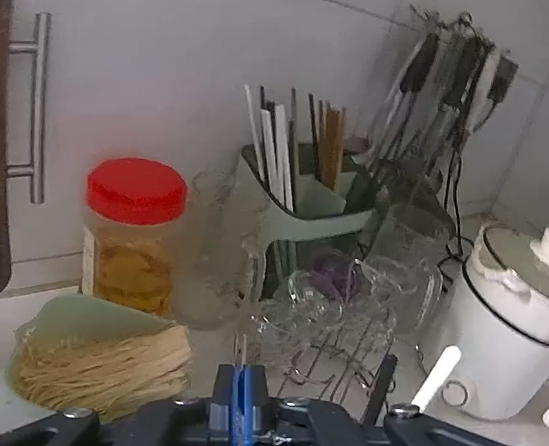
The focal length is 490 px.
### How far is pixel (509, 145) from where the picture was taken?
a. 0.591 metres
b. 1.846 metres
c. 1.045 metres
d. 3.261 metres
c.

### How far is pixel (204, 386) from where the picture was taken?
a. 0.459 metres
b. 0.961 metres
c. 2.009 metres
a.

### How far is pixel (58, 394) from where the picture was taken?
a. 0.164 metres
b. 0.342 metres
b.

### How far is pixel (446, 107) from where the picture was taken?
a. 1.625 metres
b. 0.998 metres
c. 0.613 metres
c.

### How far is pixel (245, 55) from where the picture was taken?
a. 0.137 metres
b. 0.501 metres
c. 0.262 metres
b.

### How far is pixel (206, 82) from where the picture was taken?
a. 0.320 metres
b. 0.489 metres
b.

### Could you work out the distance between pixel (446, 107) and pixel (206, 82)?
a. 0.584 metres
b. 1.069 metres
c. 1.956 metres
d. 0.319 metres
d.

### What's the camera's distance to pixel (453, 303)?
a. 0.542 metres
b. 0.932 metres
a.

